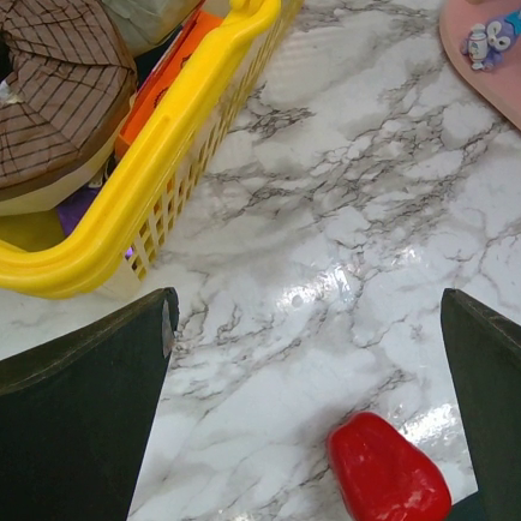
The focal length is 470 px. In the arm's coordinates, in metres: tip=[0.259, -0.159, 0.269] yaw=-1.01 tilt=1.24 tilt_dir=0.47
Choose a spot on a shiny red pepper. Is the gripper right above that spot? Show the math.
Shiny red pepper: at (391, 484)
Spot straight below the gripper: (239, 369)
Offset right in the image: about 0.105 m
Offset up in the image: about -0.080 m
Image right, in the arm's axes = (cos(yaw), sin(yaw)) = (cos(-1.01), sin(-1.01)) = (0.532, -0.847)
Image up, in the arm's axes = (-sin(yaw), cos(yaw)) = (0.847, 0.532)
Move = offset right * image right + offset up * image up = 0.105 * (0.532, -0.847) + (-0.080) * (0.847, 0.532) = (-0.012, -0.131) m
New position = tip + move = (0.259, -0.159) + (-0.012, -0.131) = (0.247, -0.290) m
Length of the move = sqrt((-0.012)^2 + (-0.131)^2) = 0.132 m
Lined up (within 0.02 m)? 0.132 >= 0.02, so no
